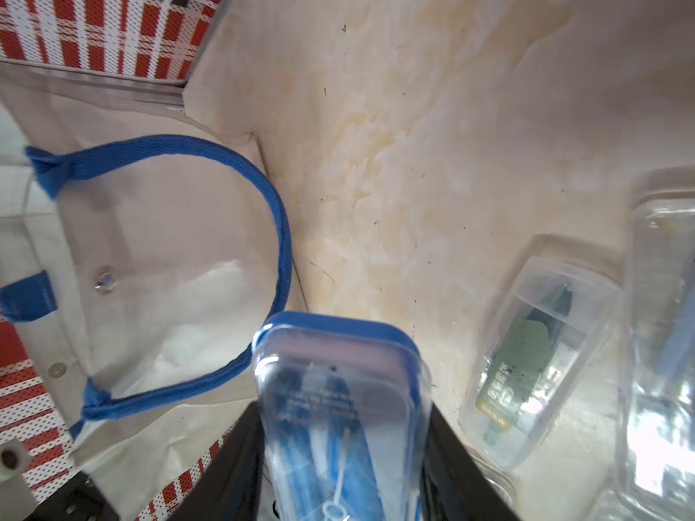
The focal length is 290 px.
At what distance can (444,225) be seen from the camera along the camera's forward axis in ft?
0.684

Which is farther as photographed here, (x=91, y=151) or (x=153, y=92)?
(x=153, y=92)

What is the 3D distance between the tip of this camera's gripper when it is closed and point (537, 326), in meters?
0.144

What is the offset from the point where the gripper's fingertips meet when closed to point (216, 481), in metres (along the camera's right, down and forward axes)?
(-0.024, -0.003, -0.031)

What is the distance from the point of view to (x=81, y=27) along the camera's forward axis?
16.18 inches

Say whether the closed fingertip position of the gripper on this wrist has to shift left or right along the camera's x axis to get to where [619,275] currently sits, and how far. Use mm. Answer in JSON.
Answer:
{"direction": "right", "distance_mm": 136}

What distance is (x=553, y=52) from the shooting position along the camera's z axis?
0.499ft

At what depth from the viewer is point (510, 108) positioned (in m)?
0.169

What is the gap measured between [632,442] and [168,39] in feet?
2.307

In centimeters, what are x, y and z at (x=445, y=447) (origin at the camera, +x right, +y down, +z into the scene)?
(2.5, 4.5, 7.7)

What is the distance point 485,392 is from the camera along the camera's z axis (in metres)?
0.209

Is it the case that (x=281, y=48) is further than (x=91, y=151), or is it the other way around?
(x=281, y=48)

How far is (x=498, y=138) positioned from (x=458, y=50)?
0.192 ft

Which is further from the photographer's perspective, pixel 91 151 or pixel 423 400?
pixel 91 151

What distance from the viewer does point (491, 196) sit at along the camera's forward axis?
0.184 metres

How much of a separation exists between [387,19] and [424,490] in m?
0.257

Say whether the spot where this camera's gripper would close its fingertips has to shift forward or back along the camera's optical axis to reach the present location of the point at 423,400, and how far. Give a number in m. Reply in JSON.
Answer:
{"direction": "back", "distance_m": 0.023}

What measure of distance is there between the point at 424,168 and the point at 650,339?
0.145 meters

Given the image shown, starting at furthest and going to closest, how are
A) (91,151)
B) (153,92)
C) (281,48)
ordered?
(153,92)
(281,48)
(91,151)

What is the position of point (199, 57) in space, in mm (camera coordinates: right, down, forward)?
(-244, -311, 461)

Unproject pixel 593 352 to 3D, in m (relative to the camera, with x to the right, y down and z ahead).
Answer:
(0.128, 0.045, 0.163)

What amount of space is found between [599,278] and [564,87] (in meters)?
0.091

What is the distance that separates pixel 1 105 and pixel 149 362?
0.607 ft

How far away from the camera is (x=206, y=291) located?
0.249m

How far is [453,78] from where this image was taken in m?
0.188

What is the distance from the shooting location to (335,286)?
304 millimetres

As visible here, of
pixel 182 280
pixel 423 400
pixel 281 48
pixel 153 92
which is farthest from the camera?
pixel 153 92
